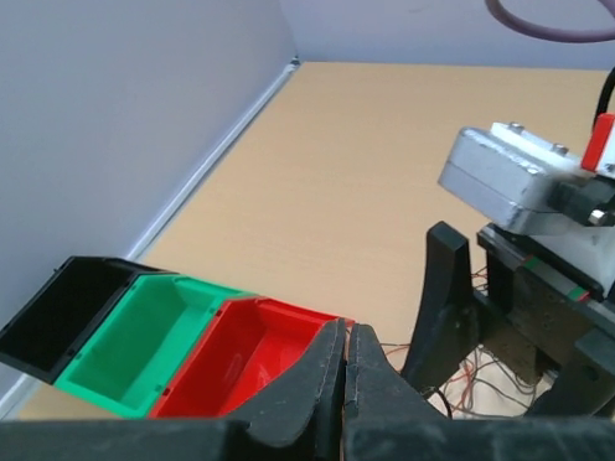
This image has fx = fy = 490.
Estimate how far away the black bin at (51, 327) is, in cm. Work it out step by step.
Physical size ≈ 17.4 cm
Edges: (14, 367), (121, 259)
Size in the image = √((121 − 14)² + (367 − 259)²) = 152 px
Distance from the camera = focal length × physical size / size in the image = 490 × 17.4 / 152 = 56.1 cm
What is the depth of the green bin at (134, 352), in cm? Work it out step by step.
Physical size ≈ 17.2 cm
Edges: (93, 402), (199, 281)
Size in the image = √((199 − 93)² + (402 − 281)²) = 161 px
Distance from the camera = focal length × physical size / size in the image = 490 × 17.2 / 161 = 52.3 cm
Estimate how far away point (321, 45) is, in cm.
91.0
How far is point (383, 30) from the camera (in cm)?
83.5
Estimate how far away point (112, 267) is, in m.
0.609
